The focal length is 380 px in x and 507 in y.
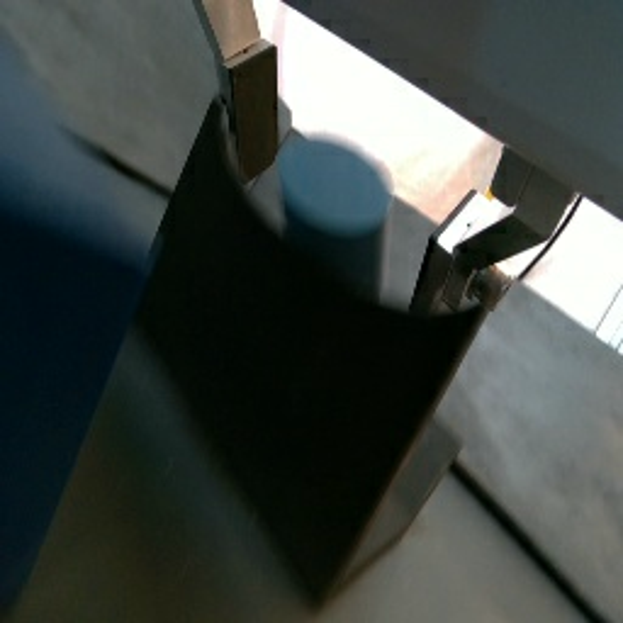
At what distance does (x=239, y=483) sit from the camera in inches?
4.77

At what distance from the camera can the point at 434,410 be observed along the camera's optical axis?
96 millimetres

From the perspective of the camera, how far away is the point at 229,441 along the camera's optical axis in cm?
12.6

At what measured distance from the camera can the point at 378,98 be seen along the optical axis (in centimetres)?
64.2

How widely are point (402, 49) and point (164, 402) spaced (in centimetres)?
10.5

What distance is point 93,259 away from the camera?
46 mm

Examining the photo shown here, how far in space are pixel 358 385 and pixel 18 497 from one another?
0.07 meters

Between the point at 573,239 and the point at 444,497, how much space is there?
1.232 ft

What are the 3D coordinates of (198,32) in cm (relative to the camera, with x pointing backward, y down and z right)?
(-44.4, -24.8, -12.4)

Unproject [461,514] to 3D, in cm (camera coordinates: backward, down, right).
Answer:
(-23.6, 9.4, 9.8)

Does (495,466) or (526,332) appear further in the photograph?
(526,332)

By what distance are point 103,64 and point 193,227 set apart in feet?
0.89

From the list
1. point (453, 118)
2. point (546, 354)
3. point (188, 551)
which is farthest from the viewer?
point (453, 118)

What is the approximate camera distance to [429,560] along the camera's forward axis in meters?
0.16

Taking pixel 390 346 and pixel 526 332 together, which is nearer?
pixel 390 346

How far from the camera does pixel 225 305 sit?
13.4 centimetres

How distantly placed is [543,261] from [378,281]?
1.516 ft

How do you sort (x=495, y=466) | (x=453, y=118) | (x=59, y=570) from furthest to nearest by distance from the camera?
(x=453, y=118) → (x=495, y=466) → (x=59, y=570)

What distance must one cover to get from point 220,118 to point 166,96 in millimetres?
291

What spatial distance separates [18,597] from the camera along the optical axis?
62mm

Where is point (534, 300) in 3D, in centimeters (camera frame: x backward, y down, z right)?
(-39.4, -1.1, 24.0)

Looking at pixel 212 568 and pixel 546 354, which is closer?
pixel 212 568

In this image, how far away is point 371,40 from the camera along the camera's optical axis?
8.4 cm
